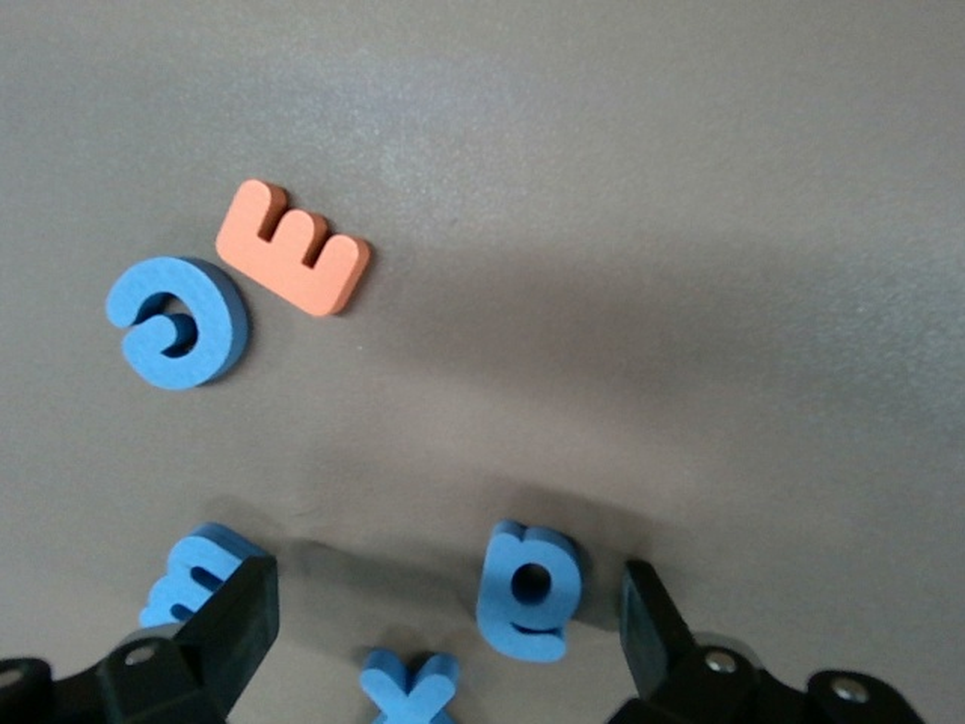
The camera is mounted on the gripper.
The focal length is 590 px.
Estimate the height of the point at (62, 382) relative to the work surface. about 0.0 cm
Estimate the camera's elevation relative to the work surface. about 13.4 cm
